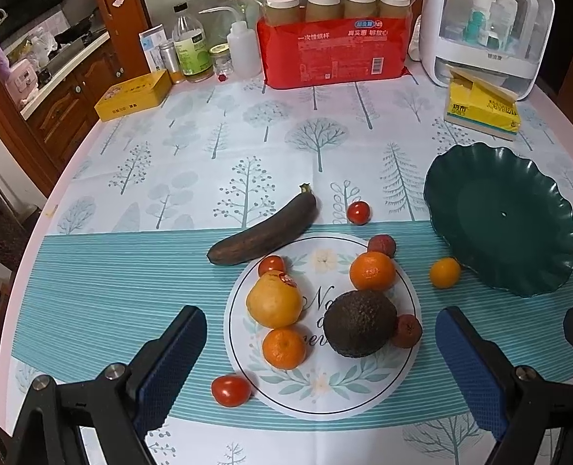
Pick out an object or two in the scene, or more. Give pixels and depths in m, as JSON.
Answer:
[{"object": "red package", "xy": [334, 49], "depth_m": 0.452}]

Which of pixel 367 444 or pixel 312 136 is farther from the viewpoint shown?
pixel 312 136

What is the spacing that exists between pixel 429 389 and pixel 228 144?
431 millimetres

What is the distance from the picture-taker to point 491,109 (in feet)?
1.213

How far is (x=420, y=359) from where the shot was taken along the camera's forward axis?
0.818ft

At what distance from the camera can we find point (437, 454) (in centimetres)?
19.4

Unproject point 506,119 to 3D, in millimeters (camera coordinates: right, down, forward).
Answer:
(352, -186, 364)

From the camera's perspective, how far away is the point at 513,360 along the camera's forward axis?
0.223m

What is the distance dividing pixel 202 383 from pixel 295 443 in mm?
109

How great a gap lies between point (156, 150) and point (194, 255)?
246 mm

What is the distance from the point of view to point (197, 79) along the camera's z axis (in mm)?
608

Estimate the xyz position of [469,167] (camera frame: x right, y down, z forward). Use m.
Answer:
(0.254, -0.092, 0.356)

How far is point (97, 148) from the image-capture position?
53.0 centimetres

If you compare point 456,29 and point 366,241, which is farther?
point 456,29

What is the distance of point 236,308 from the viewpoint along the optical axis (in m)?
0.308

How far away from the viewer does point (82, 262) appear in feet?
1.211

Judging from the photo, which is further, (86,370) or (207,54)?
(207,54)

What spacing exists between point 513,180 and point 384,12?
35.7 centimetres
